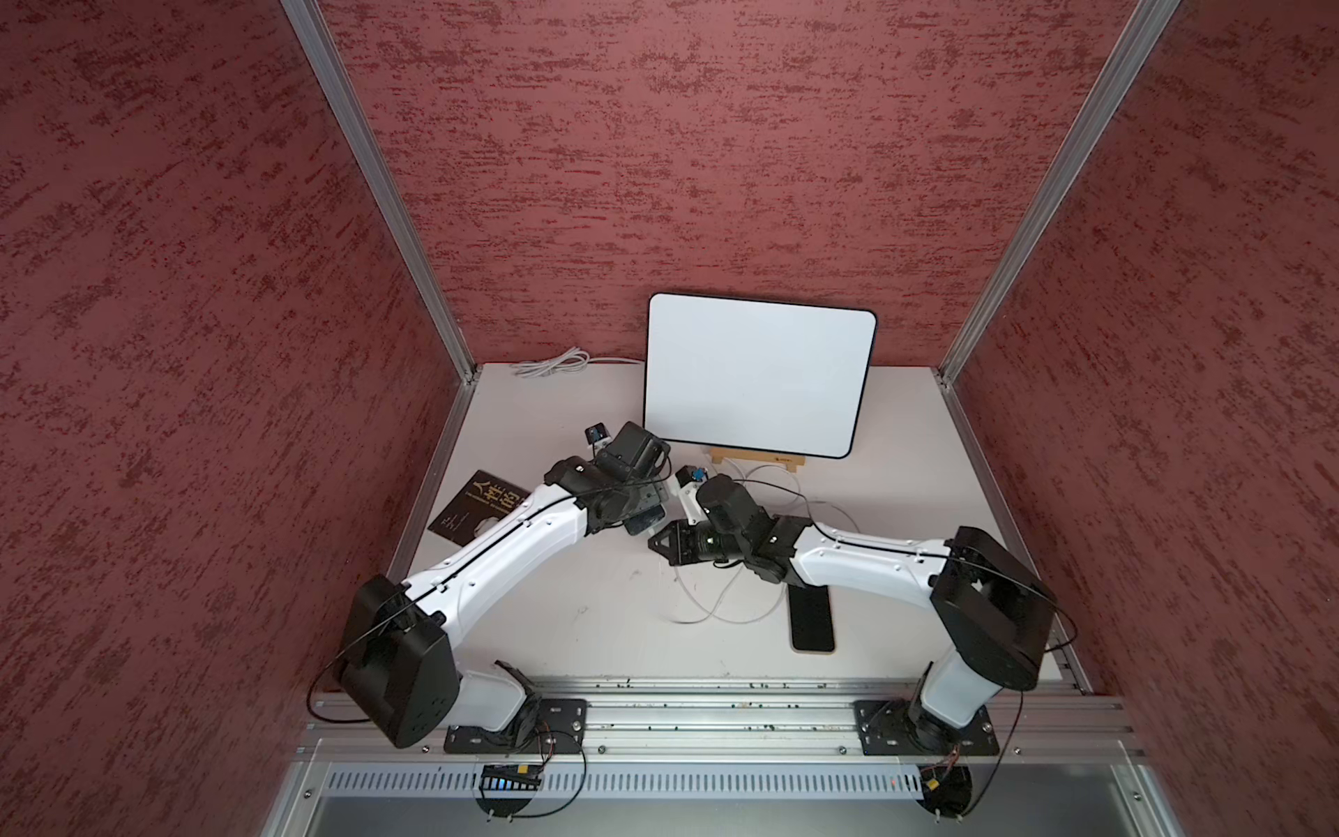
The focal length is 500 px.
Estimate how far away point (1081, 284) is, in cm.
86.7
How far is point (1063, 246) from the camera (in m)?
0.915
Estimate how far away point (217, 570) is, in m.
0.604
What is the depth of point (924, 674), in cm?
67.4
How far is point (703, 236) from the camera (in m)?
0.995
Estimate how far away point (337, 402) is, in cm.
81.2
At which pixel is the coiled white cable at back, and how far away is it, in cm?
(526, 369), 119.3 cm
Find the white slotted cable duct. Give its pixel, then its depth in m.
(344, 780), 0.710 m
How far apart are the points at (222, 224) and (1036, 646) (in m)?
0.990
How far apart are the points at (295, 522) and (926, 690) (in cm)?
88.7
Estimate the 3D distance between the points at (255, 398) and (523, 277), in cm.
54.0
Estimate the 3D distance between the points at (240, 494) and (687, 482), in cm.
57.9
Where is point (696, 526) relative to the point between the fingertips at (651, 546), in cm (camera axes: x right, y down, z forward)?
7.2, -4.8, -6.9
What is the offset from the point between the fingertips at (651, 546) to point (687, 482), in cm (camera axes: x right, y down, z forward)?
6.0, -11.1, -5.3
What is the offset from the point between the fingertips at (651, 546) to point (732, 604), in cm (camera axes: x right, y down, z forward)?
13.8, 11.4, 5.3
